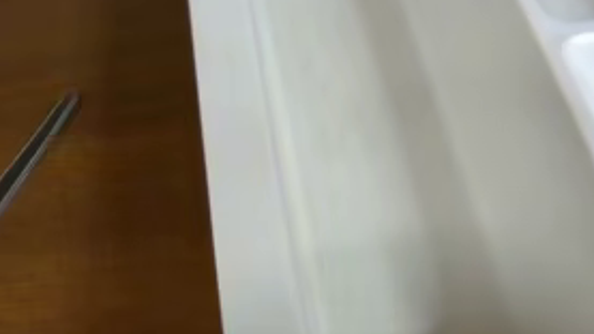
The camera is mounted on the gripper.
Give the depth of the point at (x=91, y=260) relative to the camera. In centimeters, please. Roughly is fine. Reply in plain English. I'd say 21 cm.
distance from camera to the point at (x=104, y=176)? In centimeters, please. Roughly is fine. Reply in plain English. Approximately 23 cm.
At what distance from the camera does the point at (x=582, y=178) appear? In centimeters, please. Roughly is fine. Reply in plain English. About 19 cm.
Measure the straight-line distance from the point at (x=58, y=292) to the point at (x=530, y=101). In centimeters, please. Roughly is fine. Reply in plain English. I get 15 cm.
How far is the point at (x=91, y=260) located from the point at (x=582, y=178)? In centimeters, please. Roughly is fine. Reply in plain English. About 14 cm apart.
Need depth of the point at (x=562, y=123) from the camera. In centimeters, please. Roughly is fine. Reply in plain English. 19 cm from the camera.
